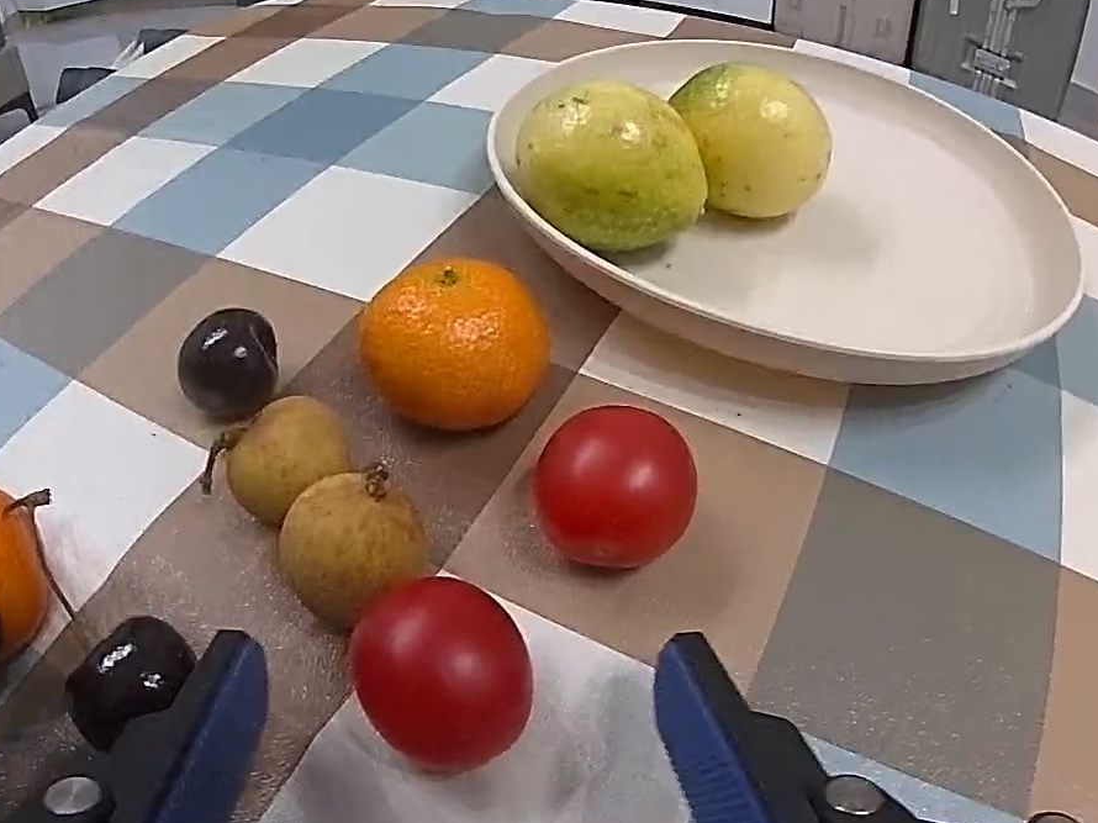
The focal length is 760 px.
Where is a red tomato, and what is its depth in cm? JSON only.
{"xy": [438, 661], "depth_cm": 11.2}
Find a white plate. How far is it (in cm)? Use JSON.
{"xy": [932, 260], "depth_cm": 20.1}
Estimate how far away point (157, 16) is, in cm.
213.8
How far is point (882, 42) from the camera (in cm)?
119.2
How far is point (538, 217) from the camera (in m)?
0.181
